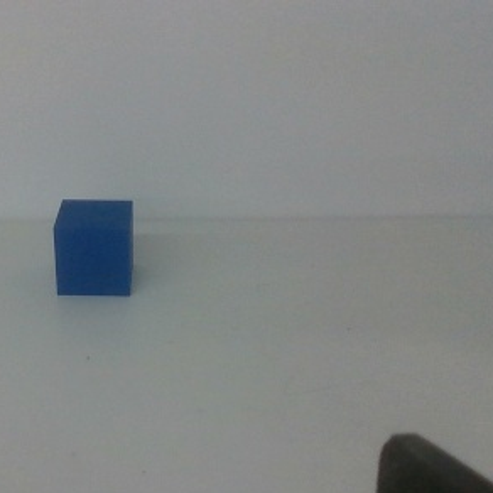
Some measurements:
Input: What would you say the width of the blue cube is? [inches] A rough figure will do.
Output: 2 inches.
